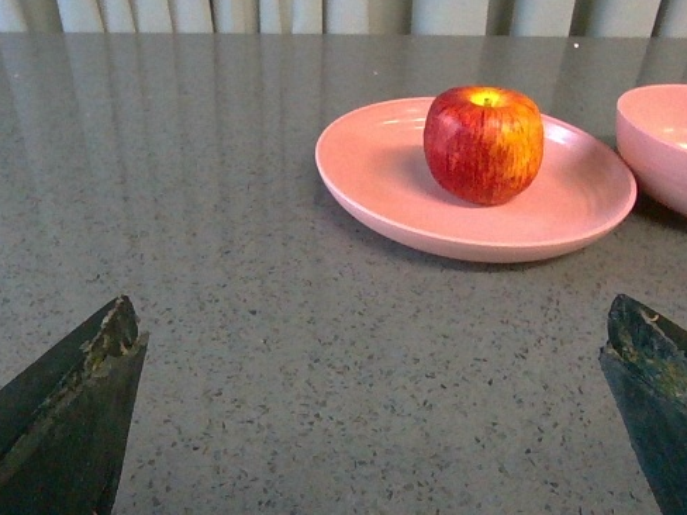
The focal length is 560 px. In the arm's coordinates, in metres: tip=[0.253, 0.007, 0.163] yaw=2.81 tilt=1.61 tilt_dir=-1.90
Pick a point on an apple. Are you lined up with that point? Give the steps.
Apple: pixel (482, 144)
Going straight down, the gripper lands: below the picture
Gap right in the picture ≈ 0.087 m
Gap up in the picture ≈ 0.206 m
Picture right, in the arm's axes = (cos(yaw), sin(yaw)) = (cos(2.81), sin(2.81)) = (-0.946, 0.326)
Picture up, in the arm's axes = (-sin(yaw), cos(yaw)) = (-0.326, -0.946)
Move = gap right × picture right + gap up × picture up = 0.087 × (-0.946, 0.326) + 0.206 × (-0.326, -0.946) = (-0.149, -0.167) m
Goal = tip + move = (0.253, 0.007) + (-0.149, -0.167) = (0.104, -0.160) m
Length of the move = √((-0.149)² + (-0.167)²) = 0.224 m
Lined up (within 0.02 m)? 0.224 ≥ 0.02, so no
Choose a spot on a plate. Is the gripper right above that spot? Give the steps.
Plate: pixel (383, 170)
Going straight down, the gripper lands: below the picture
Gap right in the picture ≈ 0.042 m
Gap up in the picture ≈ 0.263 m
Picture right, in the arm's axes = (cos(yaw), sin(yaw)) = (cos(2.81), sin(2.81)) = (-0.946, 0.326)
Picture up, in the arm's axes = (-sin(yaw), cos(yaw)) = (-0.326, -0.946)
Move = gap right × picture right + gap up × picture up = 0.042 × (-0.946, 0.326) + 0.263 × (-0.326, -0.946) = (-0.125, -0.235) m
Goal = tip + move = (0.253, 0.007) + (-0.125, -0.235) = (0.128, -0.228) m
Length of the move = √((-0.125)² + (-0.235)²) = 0.266 m
Lined up (within 0.02 m)? 0.266 ≥ 0.02, so no
